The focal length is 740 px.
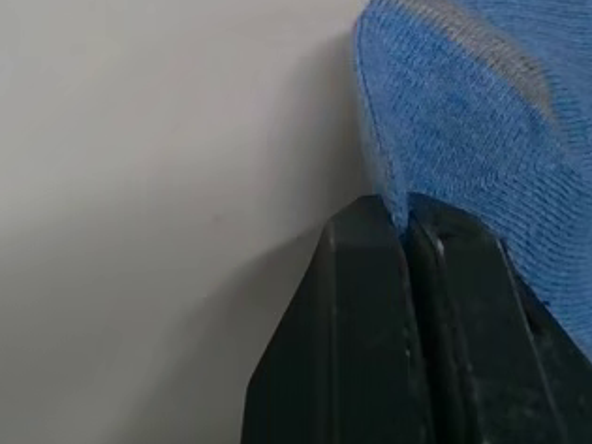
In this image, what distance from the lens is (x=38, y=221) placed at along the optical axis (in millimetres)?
103

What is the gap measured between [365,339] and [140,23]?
0.076m

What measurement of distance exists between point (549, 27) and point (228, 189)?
0.065 meters

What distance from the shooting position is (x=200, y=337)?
10.3 centimetres

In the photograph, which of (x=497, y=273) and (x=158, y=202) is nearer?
(x=497, y=273)

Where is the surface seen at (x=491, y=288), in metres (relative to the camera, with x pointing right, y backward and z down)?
(0.019, -0.072, 0.006)

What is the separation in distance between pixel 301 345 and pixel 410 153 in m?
0.042

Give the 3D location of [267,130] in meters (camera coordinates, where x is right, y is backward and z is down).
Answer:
(-0.005, -0.117, -0.015)

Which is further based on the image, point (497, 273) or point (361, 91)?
point (361, 91)

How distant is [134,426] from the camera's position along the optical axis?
9.6 cm

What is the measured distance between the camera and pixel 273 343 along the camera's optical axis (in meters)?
0.072

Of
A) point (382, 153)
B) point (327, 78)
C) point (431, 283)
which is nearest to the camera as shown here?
point (431, 283)

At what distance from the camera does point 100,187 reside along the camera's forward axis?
0.107 meters

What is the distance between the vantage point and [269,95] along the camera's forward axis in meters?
0.121

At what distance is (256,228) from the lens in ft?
0.363

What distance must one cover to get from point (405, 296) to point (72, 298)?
1.94 inches

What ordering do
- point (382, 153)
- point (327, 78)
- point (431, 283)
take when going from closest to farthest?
point (431, 283), point (382, 153), point (327, 78)

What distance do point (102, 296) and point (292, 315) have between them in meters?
0.038

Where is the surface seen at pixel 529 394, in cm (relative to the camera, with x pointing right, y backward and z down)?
(1.9, -6.3, 1.4)

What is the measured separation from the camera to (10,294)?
0.323 ft

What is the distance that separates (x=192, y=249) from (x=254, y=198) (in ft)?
0.040

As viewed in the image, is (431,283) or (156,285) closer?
(431,283)

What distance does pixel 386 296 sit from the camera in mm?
71
